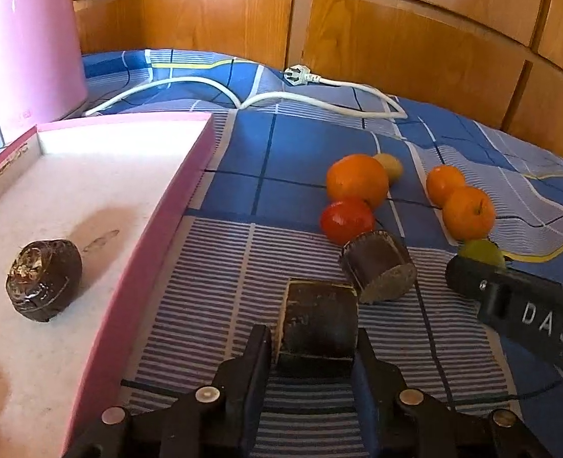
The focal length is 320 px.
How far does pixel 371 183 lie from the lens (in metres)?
0.185

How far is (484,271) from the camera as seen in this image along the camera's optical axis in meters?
0.122

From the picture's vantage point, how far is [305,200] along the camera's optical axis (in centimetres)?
20.6

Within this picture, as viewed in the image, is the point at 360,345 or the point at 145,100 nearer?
the point at 360,345

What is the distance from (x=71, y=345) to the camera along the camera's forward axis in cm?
10.7

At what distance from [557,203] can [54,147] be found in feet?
1.687

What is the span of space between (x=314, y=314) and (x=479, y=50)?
1.656 feet

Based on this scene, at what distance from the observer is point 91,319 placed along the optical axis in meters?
0.118

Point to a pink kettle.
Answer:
[24,40]

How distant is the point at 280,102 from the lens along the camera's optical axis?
297mm

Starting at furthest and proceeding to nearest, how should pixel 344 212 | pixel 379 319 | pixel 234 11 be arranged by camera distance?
pixel 234 11 → pixel 344 212 → pixel 379 319

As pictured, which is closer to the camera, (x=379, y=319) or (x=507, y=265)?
(x=379, y=319)

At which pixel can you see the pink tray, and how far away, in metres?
(142, 245), 0.117 metres

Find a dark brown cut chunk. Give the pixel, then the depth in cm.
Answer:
(318,327), 10.2 cm

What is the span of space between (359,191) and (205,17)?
0.374m

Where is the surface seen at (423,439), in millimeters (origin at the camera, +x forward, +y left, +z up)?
(54, -32, -48)

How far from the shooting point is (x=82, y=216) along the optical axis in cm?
17.0

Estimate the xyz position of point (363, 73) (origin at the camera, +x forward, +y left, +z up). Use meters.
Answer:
(0.418, -0.117, 0.235)

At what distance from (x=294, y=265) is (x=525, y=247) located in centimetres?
19.4

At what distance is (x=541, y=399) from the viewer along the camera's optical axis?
0.099 m
